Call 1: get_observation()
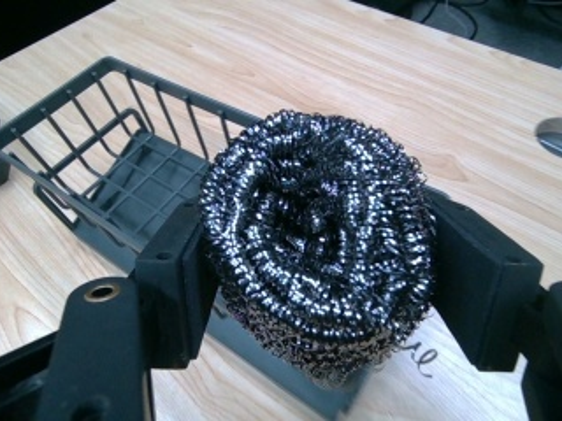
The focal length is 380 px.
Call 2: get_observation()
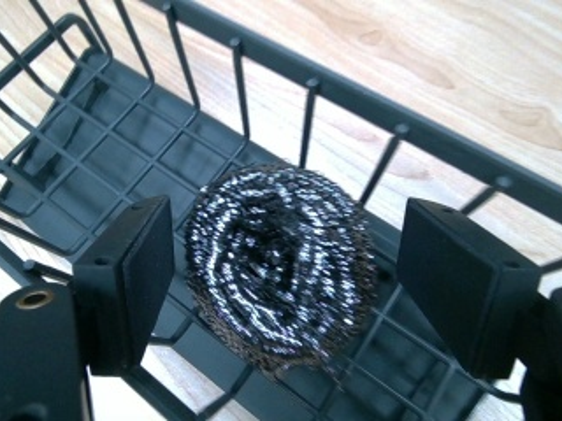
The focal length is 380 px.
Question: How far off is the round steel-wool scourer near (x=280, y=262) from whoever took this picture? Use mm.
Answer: 95

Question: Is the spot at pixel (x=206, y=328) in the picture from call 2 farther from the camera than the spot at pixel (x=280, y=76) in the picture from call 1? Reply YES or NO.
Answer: NO

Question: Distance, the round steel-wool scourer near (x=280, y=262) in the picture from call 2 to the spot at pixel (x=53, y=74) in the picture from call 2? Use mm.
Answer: 225

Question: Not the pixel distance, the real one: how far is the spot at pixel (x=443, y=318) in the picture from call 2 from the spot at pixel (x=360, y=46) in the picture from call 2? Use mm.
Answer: 198

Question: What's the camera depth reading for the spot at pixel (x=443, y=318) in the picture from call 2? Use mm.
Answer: 84

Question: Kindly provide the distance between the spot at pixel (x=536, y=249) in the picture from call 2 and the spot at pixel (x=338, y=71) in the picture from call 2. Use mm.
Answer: 141

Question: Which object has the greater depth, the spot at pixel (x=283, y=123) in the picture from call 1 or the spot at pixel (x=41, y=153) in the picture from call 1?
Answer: spot at pixel (x=41, y=153) in the picture from call 1

